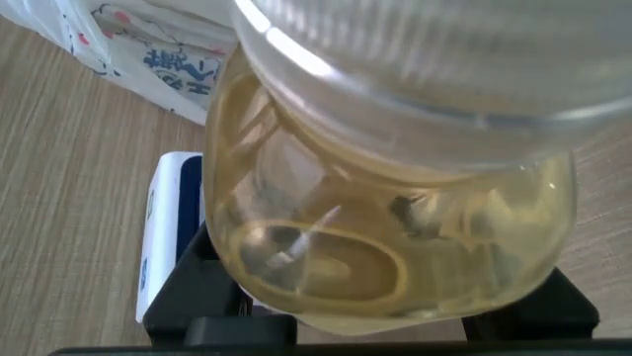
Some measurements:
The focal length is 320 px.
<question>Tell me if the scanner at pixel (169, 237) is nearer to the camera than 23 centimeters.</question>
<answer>yes</answer>
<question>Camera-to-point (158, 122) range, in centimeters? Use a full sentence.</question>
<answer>In this image, the depth of point (158, 122) is roughly 26.6 centimeters.</answer>
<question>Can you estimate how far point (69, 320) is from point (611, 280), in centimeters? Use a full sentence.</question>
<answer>The real-world distance between point (611, 280) and point (69, 320) is approximately 38.6 centimeters.</answer>
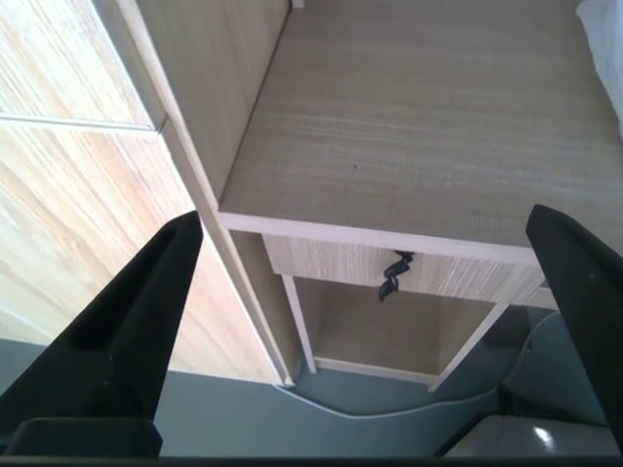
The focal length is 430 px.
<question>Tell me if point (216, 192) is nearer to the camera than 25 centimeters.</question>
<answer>no</answer>
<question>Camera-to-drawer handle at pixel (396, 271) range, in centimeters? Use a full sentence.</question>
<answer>In this image, the depth of the drawer handle at pixel (396, 271) is roughly 40.3 centimeters.</answer>
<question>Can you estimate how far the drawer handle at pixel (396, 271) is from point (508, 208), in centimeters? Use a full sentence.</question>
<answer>The real-world distance between point (508, 208) and the drawer handle at pixel (396, 271) is approximately 11.5 centimeters.</answer>
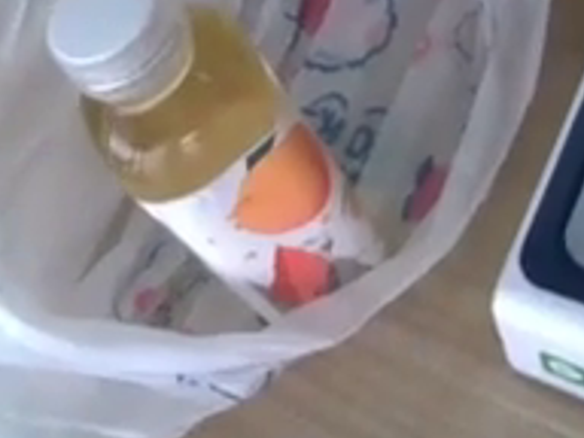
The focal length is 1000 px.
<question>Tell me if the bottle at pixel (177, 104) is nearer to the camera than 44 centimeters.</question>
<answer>yes</answer>
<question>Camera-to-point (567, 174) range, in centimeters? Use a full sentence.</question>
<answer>In this image, the depth of point (567, 174) is roughly 33.3 centimeters.</answer>
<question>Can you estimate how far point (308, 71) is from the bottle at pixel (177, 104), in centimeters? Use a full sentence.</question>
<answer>The real-world distance between the bottle at pixel (177, 104) and point (308, 71) is approximately 19.1 centimeters.</answer>
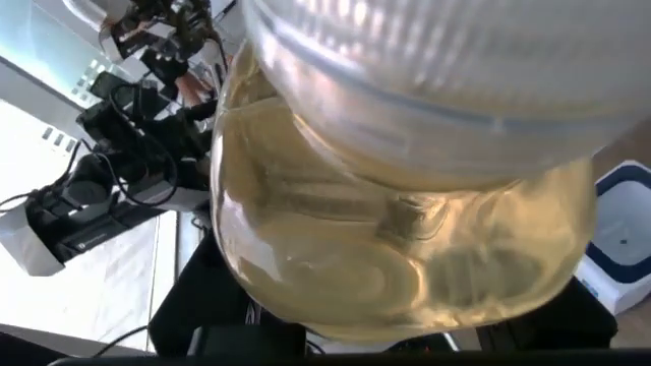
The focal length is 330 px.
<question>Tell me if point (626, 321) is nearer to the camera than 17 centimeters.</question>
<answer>no</answer>
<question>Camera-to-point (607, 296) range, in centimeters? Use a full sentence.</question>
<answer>In this image, the depth of point (607, 296) is roughly 28.5 centimeters.</answer>
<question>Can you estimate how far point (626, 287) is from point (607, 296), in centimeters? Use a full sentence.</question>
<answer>The real-world distance between point (607, 296) and point (626, 287) is approximately 1.5 centimeters.</answer>
